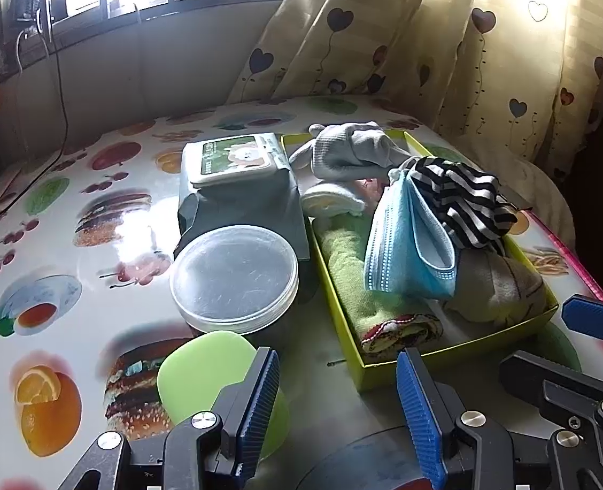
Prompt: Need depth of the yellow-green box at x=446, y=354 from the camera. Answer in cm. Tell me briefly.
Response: Estimated at 16.1 cm.

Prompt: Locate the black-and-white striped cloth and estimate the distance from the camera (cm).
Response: x=471, y=204, 18.2 cm

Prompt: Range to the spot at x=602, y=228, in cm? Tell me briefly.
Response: It's roughly 63.5 cm from the lens.

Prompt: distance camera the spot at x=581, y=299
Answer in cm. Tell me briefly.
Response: Estimated at 11.5 cm.

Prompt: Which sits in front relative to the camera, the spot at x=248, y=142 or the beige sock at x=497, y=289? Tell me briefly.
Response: Pretty sure it's the beige sock at x=497, y=289.

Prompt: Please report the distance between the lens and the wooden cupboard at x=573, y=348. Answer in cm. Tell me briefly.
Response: The camera can't see the wooden cupboard from here.

